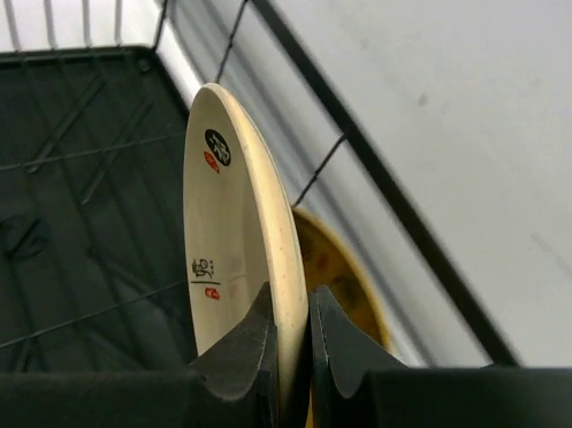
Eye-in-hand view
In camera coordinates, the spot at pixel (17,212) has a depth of 33 cm.
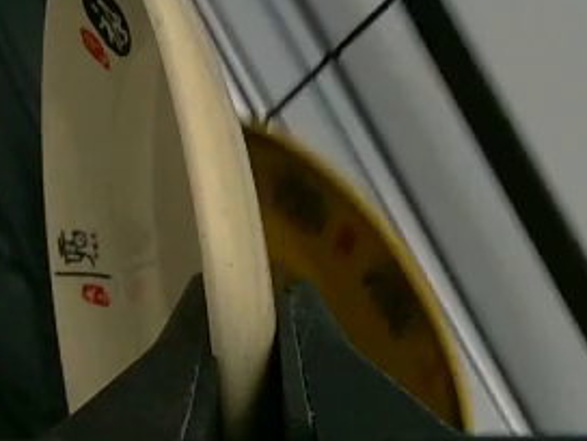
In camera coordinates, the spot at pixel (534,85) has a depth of 37 cm.
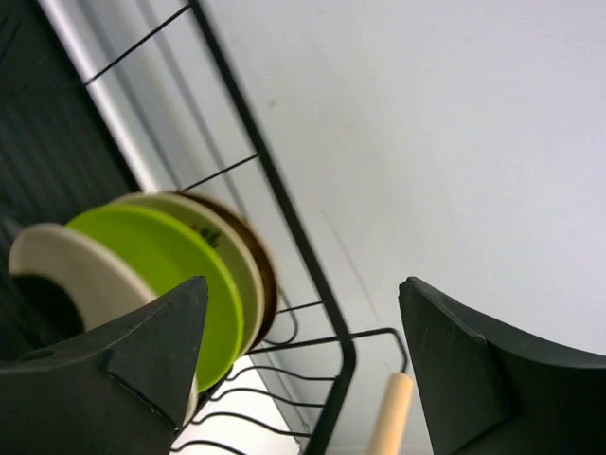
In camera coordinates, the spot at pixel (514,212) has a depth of 37 cm.
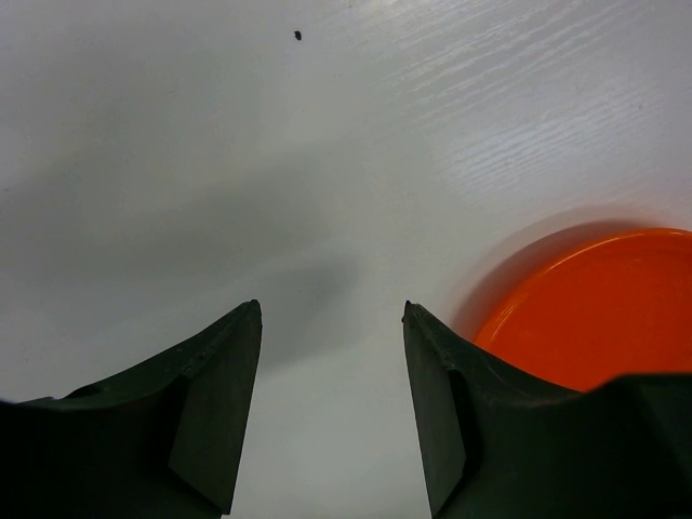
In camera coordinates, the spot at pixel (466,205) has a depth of 18 cm.
